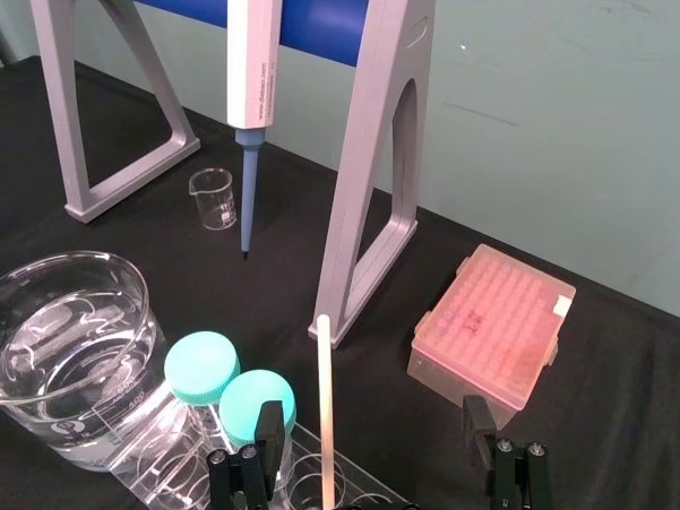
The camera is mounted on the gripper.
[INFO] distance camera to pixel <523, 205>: 73 centimeters
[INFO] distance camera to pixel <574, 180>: 65 centimeters
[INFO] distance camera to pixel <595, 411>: 33 centimeters
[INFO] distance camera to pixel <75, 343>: 27 centimeters
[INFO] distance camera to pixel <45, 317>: 26 centimeters
